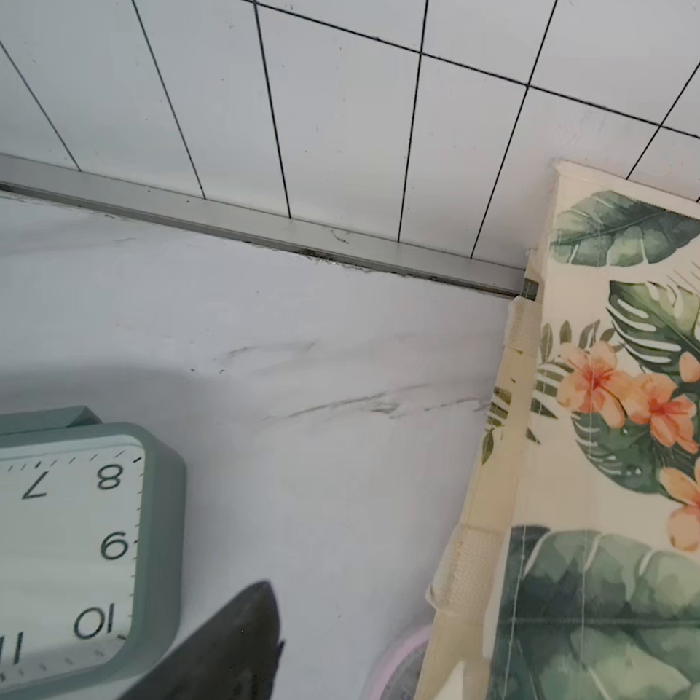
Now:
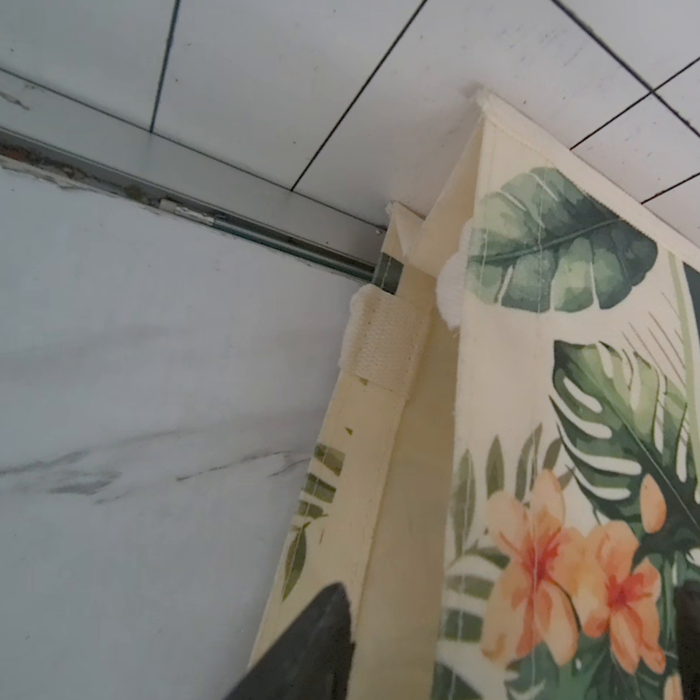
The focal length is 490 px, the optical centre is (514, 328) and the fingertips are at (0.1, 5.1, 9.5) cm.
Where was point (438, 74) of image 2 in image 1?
[532, 162]
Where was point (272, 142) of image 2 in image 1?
[455, 231]
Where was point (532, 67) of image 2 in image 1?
[582, 138]
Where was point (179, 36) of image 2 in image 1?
[409, 185]
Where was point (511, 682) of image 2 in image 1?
[576, 419]
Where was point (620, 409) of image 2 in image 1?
[664, 317]
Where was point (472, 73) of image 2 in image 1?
[549, 153]
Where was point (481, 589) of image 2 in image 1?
[556, 377]
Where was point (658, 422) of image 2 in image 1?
[699, 324]
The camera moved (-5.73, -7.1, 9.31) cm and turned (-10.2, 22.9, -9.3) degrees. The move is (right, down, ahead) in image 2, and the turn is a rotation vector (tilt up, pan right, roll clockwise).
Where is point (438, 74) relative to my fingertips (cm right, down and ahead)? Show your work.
In image 1: (532, 162)
Lens distortion: small
Corrected for the turn = (532, 162) rotated by (10.2, -22.9, 9.3) degrees = (361, 32)
Disparity in x = 361 − 438 = -77 px
Pixels from centre = 361 − 514 = -153 px
Depth = (focal length × move right − pixels from centre × move ahead) ÷ disparity = (490 × (-5.73) − (-153) × 9.31) ÷ (-77) = (-2807.7 − (-1424.43)) ÷ (-77) = -1383.27 ÷ (-77) = 18.0 cm
Right of the camera ≈ -2.8 cm
Down from the camera ≈ -8.8 cm
Offset = (right, down, depth) − fingertips = (-2.8, -8.8, 18.0) − (0.1, 5.1, 9.5) = (-2.9, -13.9, 8.5) cm
Would closing now pinch that exact spot? no
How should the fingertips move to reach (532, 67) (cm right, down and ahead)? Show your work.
In image 1: (582, 138)
Lens distortion: small
Corrected for the turn = (582, 138) rotated by (10.2, -22.9, 9.3) degrees = (422, 24)
Disparity in x = 422 − 532 = -110 px
Pixels from centre = 422 − 514 = -92 px
Depth = (focal length × move right − pixels from centre × move ahead) ÷ disparity = (490 × (-5.73) − (-92) × 9.31) ÷ (-110) = (-2807.7 − (-856.52)) ÷ (-110) = -1951.18 ÷ (-110) = 17.7 cm
Right of the camera ≈ 0.7 cm
Down from the camera ≈ -8.8 cm
Offset = (right, down, depth) − fingertips = (0.7, -8.8, 17.7) − (0.1, 5.1, 9.5) = (0.6, -13.9, 8.2) cm
Would closing now pinch that exact spot? no
